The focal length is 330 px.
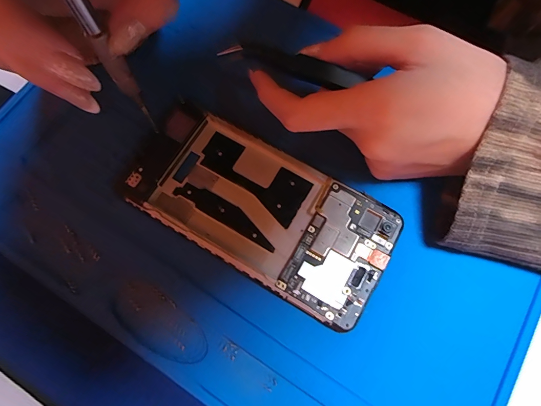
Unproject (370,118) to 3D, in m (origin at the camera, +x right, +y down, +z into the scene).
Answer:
(0.043, -0.037, 0.144)

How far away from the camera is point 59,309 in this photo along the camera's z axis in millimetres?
169

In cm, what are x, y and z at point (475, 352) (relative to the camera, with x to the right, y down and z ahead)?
(10.5, 7.6, 16.9)

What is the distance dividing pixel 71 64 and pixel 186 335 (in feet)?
0.422

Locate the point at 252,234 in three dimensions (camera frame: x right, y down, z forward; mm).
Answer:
(-10, 17, 181)

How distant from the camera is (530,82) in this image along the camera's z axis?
0.483ft

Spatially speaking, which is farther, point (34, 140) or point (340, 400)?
point (34, 140)

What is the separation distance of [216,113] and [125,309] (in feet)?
0.396

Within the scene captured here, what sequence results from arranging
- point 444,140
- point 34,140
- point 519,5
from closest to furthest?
point 444,140 < point 34,140 < point 519,5

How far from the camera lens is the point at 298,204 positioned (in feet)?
0.610

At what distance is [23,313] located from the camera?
168 millimetres

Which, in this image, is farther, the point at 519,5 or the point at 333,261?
the point at 519,5

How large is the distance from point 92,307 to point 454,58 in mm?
213

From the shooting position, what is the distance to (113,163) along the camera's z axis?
193 mm

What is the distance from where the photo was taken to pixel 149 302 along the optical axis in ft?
0.564

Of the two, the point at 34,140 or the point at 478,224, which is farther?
the point at 34,140

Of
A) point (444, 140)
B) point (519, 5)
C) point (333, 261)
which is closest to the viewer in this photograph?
point (444, 140)

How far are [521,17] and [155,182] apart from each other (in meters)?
0.312

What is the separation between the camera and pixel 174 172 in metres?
0.192

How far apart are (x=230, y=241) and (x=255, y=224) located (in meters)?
0.017

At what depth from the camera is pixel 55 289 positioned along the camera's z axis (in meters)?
0.172

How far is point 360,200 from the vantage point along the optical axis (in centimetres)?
18.4

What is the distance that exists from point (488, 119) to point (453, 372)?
12.5cm
